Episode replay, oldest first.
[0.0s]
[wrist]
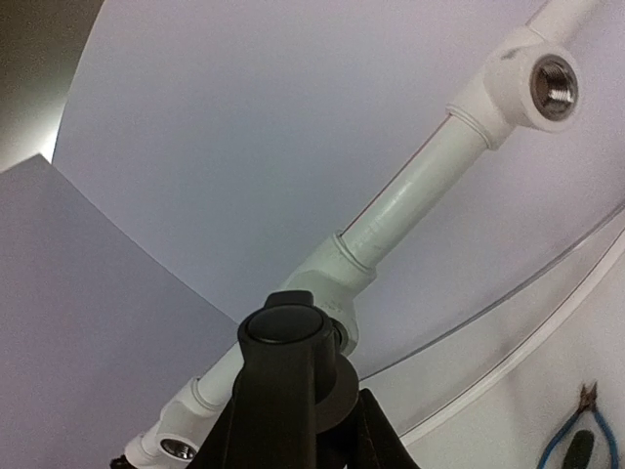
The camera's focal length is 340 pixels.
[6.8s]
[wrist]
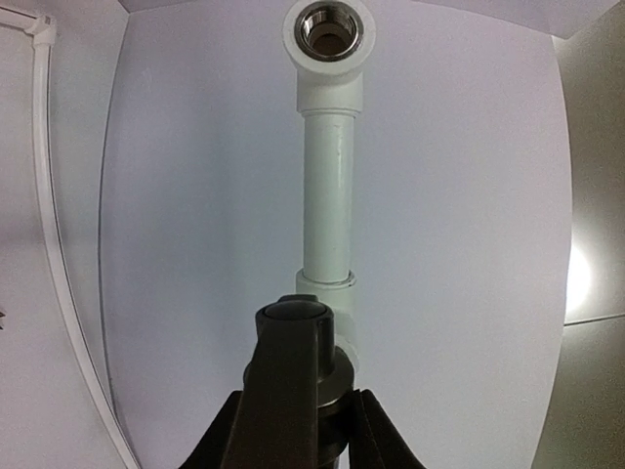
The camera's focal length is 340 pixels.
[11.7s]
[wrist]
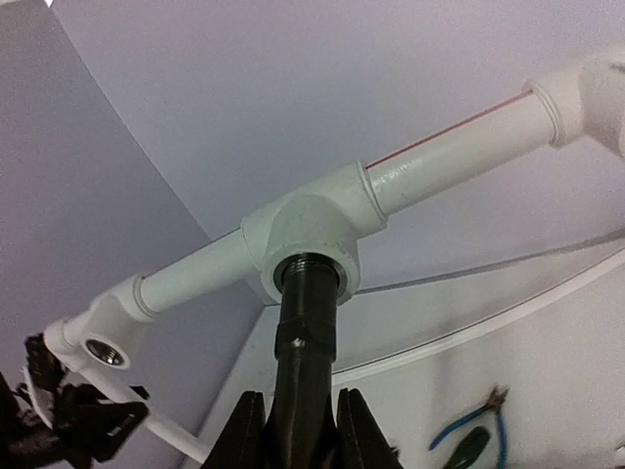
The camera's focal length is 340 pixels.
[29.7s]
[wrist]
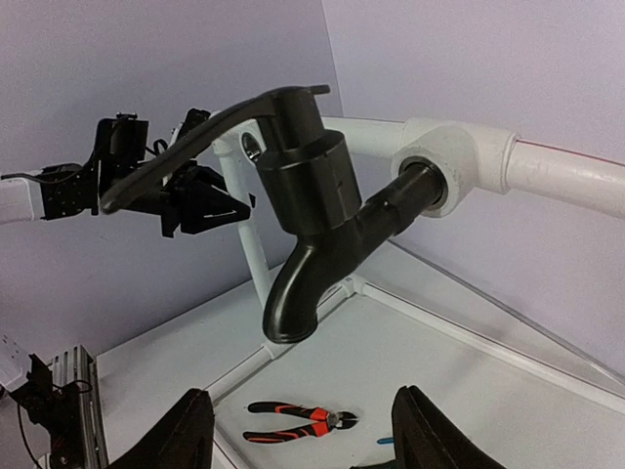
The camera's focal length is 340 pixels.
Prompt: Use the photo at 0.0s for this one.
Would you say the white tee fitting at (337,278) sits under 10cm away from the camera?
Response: No

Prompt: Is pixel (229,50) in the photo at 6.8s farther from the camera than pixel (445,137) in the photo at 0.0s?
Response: Yes

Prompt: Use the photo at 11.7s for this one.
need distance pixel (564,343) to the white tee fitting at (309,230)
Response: 45.1cm

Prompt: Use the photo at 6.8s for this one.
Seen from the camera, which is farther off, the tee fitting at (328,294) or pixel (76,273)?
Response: Pixel (76,273)

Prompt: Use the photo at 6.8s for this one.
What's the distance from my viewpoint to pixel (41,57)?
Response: 31.8cm

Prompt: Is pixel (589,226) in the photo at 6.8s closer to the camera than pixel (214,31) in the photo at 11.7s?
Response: No

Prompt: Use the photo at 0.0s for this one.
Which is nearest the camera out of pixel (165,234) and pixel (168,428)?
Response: Pixel (168,428)

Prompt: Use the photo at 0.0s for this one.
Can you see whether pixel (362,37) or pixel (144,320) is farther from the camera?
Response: Pixel (144,320)

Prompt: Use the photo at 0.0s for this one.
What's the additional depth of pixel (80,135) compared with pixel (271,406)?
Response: 53.4cm

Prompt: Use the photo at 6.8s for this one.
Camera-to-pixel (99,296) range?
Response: 51.8cm

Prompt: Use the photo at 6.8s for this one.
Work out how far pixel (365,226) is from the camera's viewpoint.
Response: 53.8cm

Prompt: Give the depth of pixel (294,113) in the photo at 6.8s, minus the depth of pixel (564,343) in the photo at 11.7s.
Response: 18.3cm

